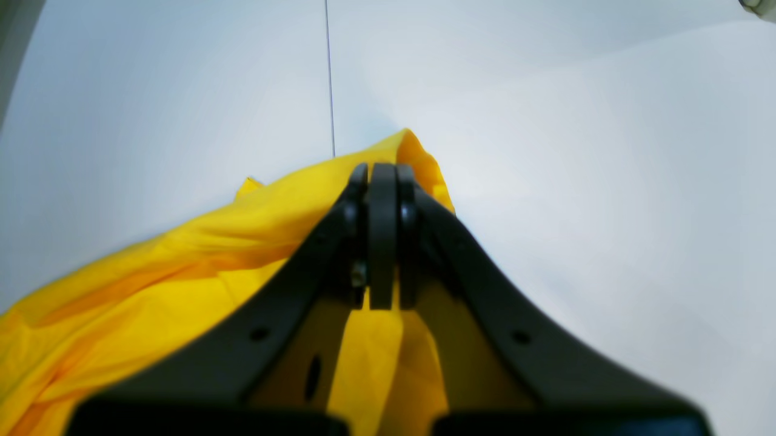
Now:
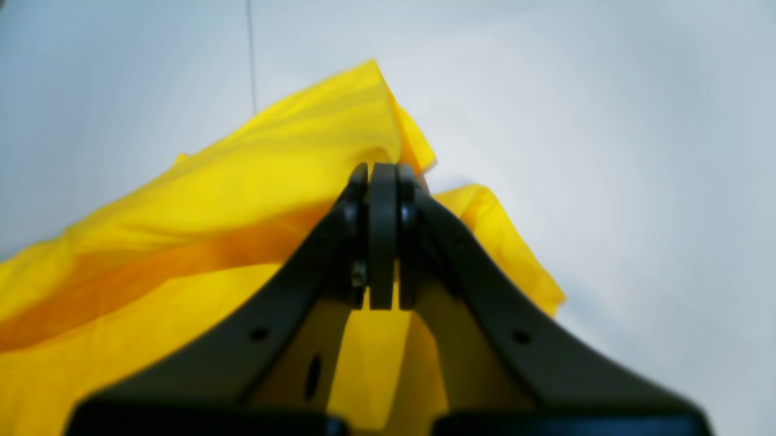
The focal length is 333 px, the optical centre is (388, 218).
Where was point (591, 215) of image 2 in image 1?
[661, 261]
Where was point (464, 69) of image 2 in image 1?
[538, 111]
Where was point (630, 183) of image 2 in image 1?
[701, 233]
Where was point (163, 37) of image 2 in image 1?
[244, 59]
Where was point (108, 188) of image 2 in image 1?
[191, 198]
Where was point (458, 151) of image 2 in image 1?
[531, 189]
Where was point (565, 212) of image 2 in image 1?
[636, 257]
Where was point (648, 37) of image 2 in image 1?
[721, 93]
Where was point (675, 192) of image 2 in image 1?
[745, 245]
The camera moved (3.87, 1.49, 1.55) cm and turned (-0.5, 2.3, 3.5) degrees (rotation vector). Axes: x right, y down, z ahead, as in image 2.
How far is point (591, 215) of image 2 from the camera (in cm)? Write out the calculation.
In image 1: (661, 261)
Lens distortion: small
With the camera's turn undone = (661, 261) rotated by (0.5, -2.3, -3.5) degrees = (641, 241)
Disparity in x = 641 - 591 = 50 px
Pixels from centre = 641 - 388 = 253 px
Depth = (focal length * move right - pixels from centre * move ahead) / disparity = (333 * 3.87 - 253 * 1.55) / 50 = (1288.71 - 392.15) / 50 = 896.56 / 50 = 17.9 cm
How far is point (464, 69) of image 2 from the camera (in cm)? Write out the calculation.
In image 1: (538, 111)
Lens distortion: small
With the camera's turn undone = (538, 111) rotated by (0.5, -2.3, -3.5) degrees = (516, 101)
Disparity in x = 516 - 464 = 52 px
Pixels from centre = 516 - 388 = 128 px
Depth = (focal length * move right - pixels from centre * move ahead) / disparity = (333 * 3.87 - 128 * 1.55) / 52 = (1288.71 - 198.4) / 52 = 1090.31 / 52 = 21.0 cm
